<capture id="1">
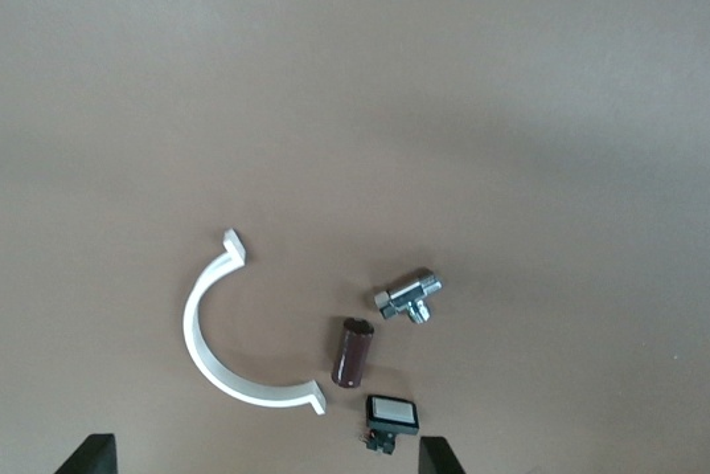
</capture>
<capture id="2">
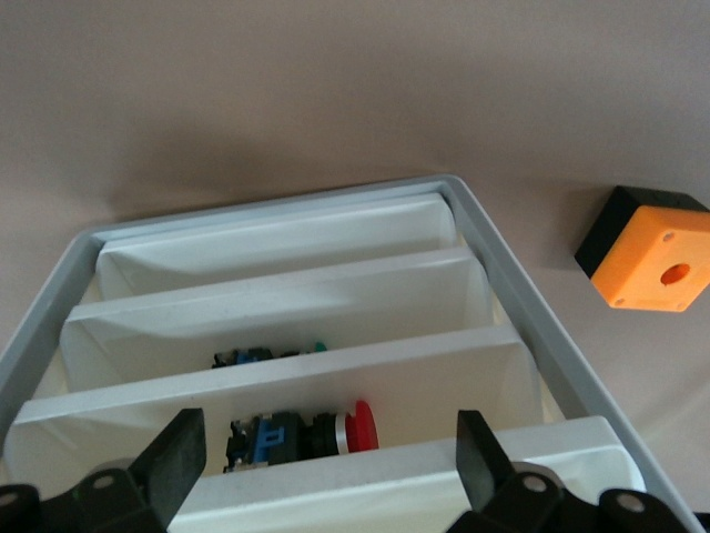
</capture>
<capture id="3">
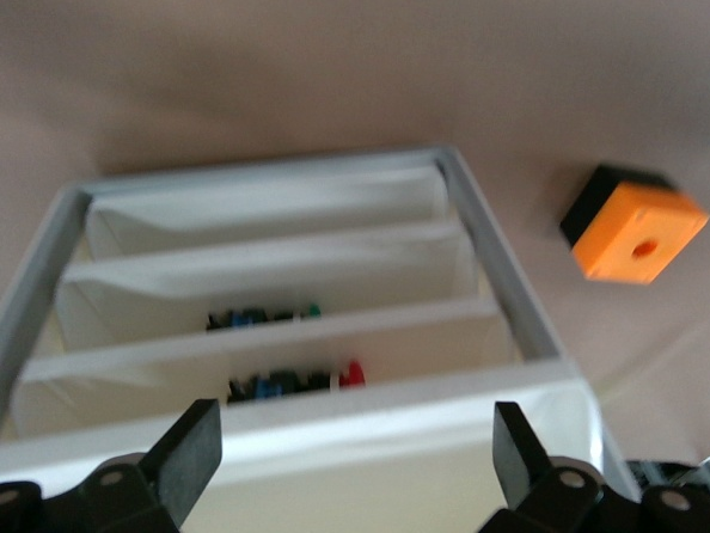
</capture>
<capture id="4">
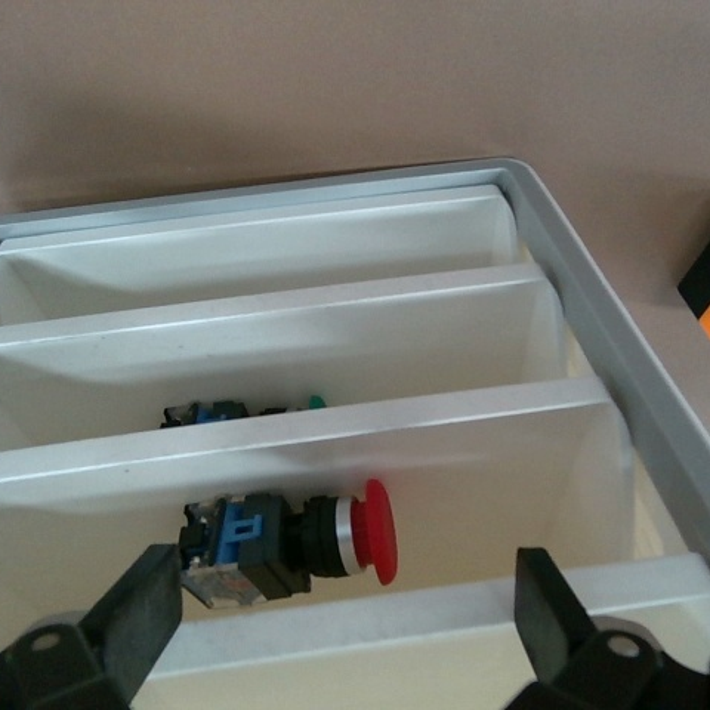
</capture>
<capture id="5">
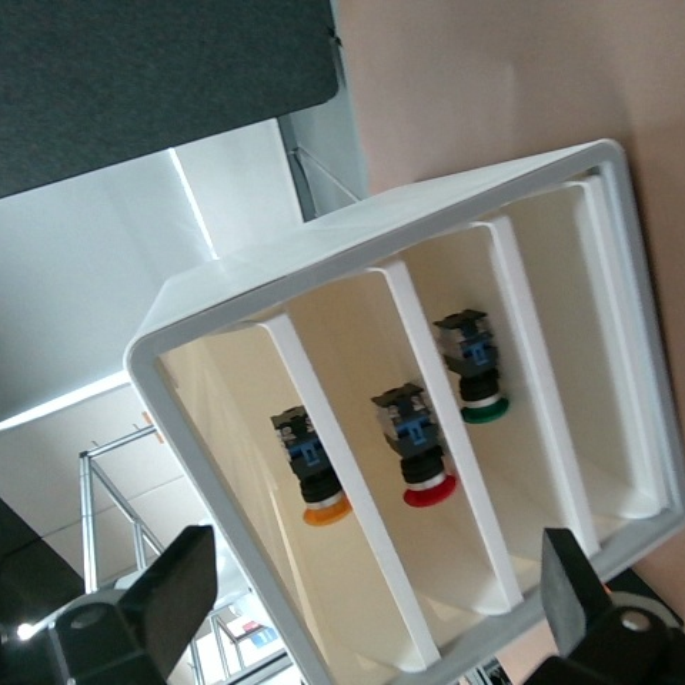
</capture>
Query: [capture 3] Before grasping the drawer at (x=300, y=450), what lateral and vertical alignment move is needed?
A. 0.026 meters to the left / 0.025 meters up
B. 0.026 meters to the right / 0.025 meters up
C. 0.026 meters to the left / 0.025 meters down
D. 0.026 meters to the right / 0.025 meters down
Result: C
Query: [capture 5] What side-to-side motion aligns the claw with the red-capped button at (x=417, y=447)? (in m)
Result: 0.012 meters to the right
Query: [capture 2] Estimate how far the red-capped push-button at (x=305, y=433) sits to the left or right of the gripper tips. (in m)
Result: 0.018 meters to the left
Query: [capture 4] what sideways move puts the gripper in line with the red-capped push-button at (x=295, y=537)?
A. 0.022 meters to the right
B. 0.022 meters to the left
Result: B
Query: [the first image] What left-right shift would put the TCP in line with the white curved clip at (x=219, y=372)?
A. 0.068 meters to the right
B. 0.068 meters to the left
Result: B
